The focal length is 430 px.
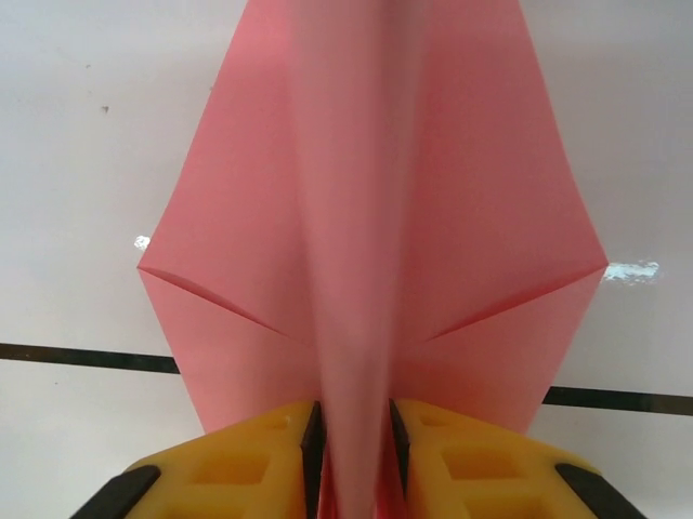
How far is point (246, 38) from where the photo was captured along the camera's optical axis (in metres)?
0.086

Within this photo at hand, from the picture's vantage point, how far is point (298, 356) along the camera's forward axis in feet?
0.297

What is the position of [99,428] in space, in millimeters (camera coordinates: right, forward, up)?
(-59, 102, -40)

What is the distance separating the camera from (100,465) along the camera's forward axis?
103mm

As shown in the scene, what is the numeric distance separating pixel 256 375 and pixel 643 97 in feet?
0.312

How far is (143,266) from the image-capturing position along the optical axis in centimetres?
9.3

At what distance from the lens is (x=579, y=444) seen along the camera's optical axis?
8.8cm

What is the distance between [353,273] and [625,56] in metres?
0.066

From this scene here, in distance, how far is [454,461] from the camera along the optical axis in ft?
0.227

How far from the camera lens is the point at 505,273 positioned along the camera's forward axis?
8.3 centimetres

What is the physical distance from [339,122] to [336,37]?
1.6cm

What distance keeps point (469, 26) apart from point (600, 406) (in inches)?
3.14

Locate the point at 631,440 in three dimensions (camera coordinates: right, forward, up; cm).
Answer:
(5.9, 8.7, -3.6)

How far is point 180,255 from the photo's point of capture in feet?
0.300

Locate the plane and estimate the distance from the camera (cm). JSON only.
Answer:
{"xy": [466, 216], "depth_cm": 8.4}
